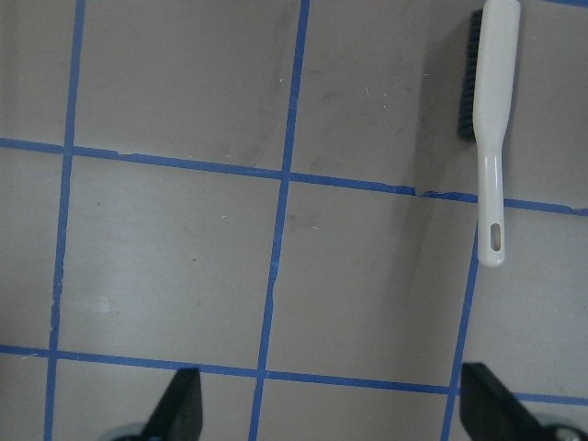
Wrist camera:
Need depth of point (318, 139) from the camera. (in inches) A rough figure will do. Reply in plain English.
Looking through the camera, point (318, 139) is about 19 inches away.
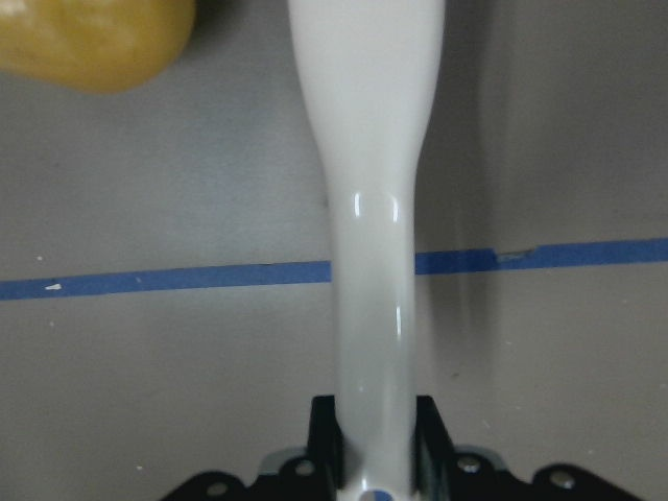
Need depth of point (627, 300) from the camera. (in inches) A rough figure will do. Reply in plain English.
Looking through the camera, point (627, 300) is about 8 inches away.
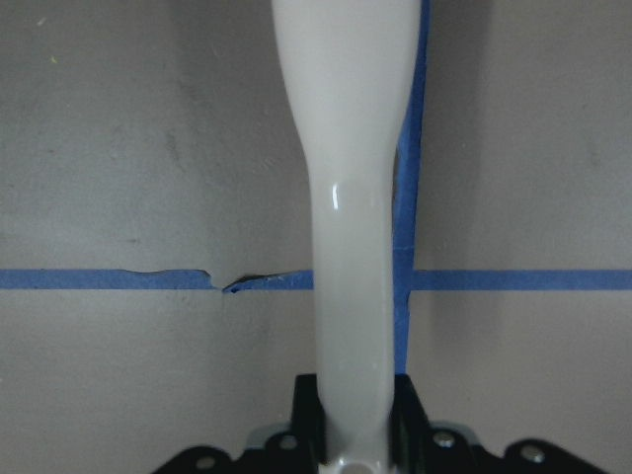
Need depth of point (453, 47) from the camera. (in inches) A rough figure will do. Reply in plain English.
Looking through the camera, point (453, 47) is about 6 inches away.
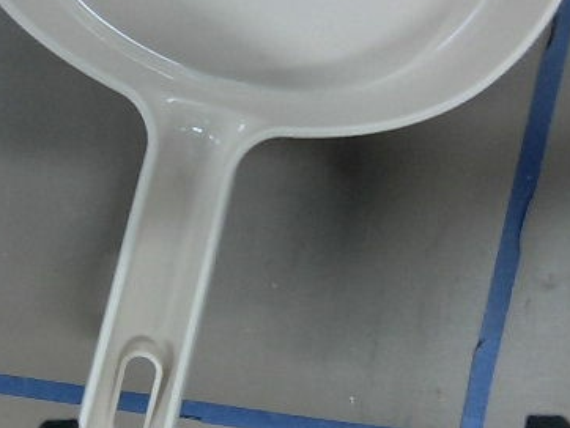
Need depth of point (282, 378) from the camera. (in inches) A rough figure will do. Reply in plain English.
Looking through the camera, point (282, 378) is about 13 inches away.
